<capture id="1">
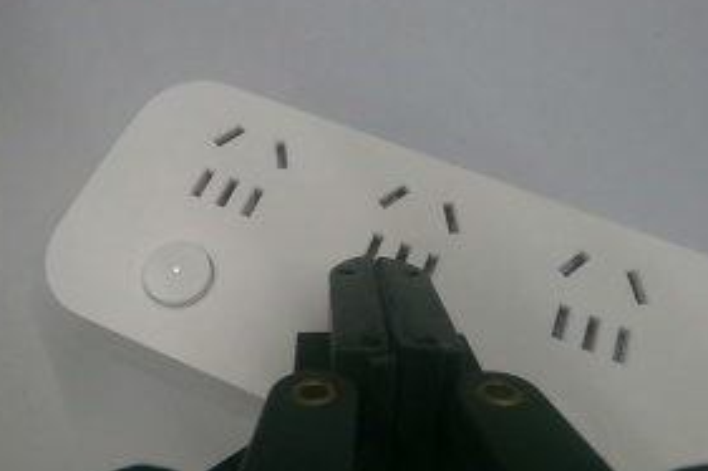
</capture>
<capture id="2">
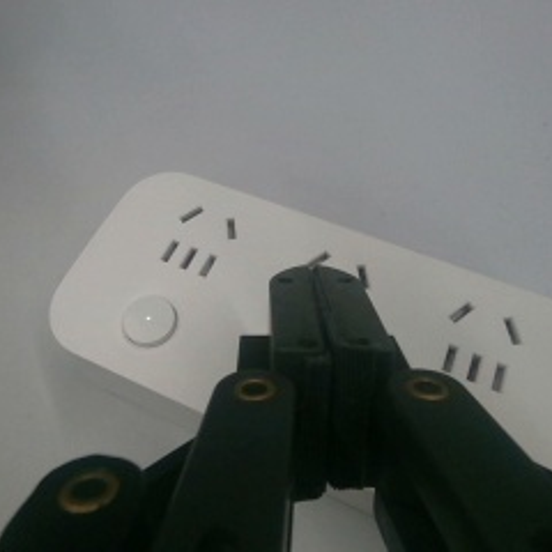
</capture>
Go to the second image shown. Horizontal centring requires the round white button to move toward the right.
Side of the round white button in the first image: left.
